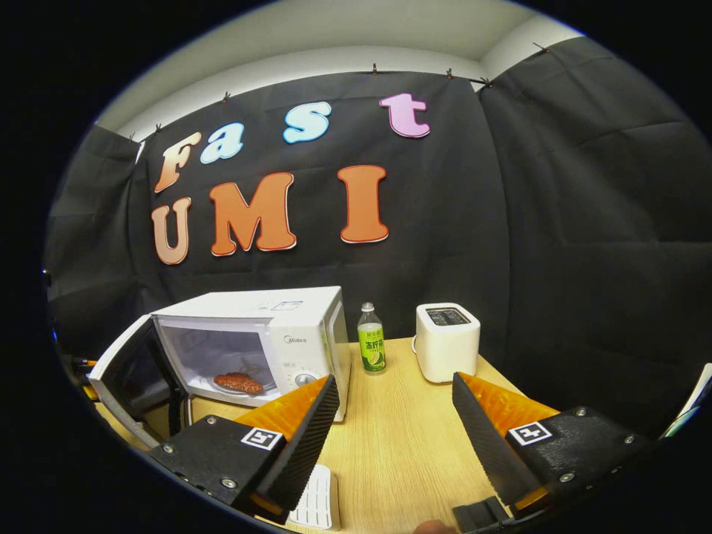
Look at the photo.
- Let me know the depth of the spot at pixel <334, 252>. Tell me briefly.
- Depth: 845 mm.
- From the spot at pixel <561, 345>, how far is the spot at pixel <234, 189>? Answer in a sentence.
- The distance is about 1395 mm.
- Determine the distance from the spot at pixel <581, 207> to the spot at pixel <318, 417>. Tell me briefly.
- Around 863 mm.
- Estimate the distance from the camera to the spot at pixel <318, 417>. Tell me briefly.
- Close to 100 mm.
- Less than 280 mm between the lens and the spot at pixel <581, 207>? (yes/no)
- no
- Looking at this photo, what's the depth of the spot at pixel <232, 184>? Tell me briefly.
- 837 mm or so.
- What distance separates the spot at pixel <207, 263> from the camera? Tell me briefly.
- About 877 mm from the camera.
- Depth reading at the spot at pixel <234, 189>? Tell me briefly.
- 840 mm or so.
